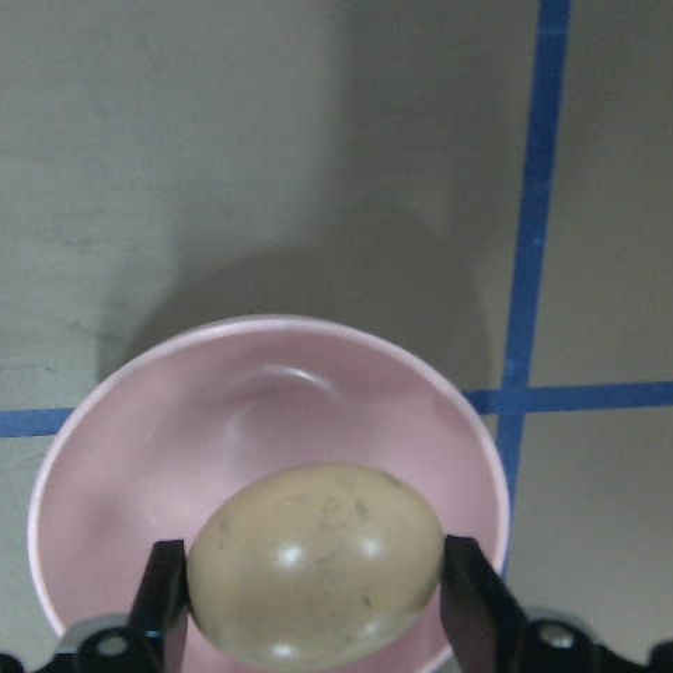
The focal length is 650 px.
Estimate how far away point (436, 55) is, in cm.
19.4
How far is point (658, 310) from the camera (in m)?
0.222
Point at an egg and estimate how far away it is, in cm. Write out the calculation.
Location: (314, 568)
Edges: (187, 567), (439, 567)
Apparent size = 439 - 187 = 252 px
Actual size ~ 5.4 cm
Depth = focal length * actual size / apparent size = 650 * 5.4 / 252 = 13.9 cm
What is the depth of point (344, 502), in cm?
13.6
